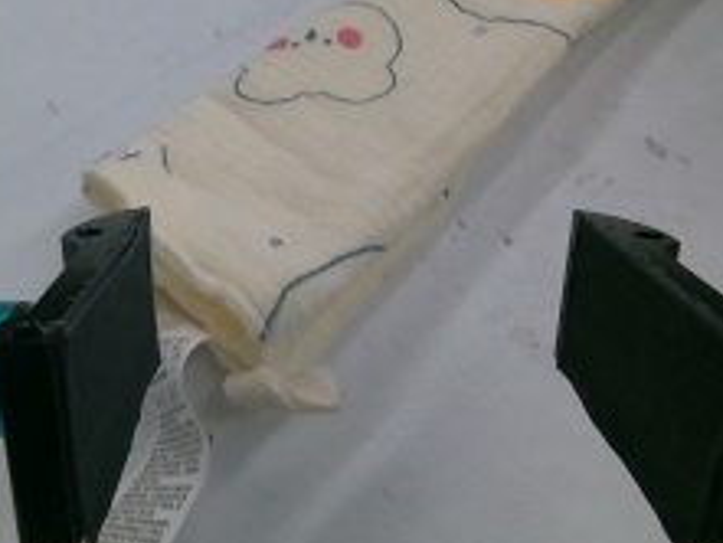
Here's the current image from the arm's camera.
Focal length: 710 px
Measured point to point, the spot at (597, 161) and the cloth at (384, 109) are 8.4 centimetres apart.
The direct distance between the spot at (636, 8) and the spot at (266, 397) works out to 24.1 centimetres.
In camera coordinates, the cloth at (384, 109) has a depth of 19.8 centimetres.
